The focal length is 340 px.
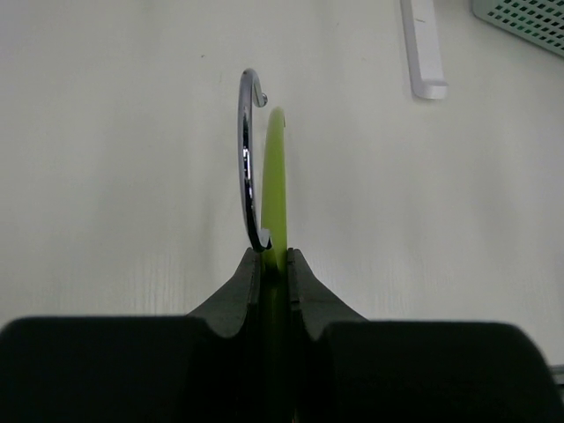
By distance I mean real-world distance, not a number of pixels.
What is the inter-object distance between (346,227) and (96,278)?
0.815ft

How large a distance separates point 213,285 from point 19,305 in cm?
17.1

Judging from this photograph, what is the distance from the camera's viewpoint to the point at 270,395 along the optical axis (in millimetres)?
97

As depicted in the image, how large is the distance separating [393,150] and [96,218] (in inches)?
12.46

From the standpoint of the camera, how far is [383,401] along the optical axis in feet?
0.101

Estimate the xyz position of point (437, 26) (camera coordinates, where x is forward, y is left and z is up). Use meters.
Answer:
(0.421, -0.191, 0.233)

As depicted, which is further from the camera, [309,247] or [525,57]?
[525,57]

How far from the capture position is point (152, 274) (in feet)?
1.066

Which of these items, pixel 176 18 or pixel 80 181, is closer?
pixel 80 181

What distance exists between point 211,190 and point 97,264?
0.126 m

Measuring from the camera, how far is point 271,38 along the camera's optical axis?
0.384 m

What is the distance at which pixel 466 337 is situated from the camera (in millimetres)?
33

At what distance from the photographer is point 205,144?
35.3 cm

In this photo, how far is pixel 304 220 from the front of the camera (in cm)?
35.6

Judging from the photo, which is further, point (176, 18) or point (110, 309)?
point (176, 18)

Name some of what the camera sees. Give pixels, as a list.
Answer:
- green hanger [275,176]

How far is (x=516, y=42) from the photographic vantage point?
0.434m

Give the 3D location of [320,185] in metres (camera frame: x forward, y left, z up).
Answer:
(0.365, -0.039, 0.031)
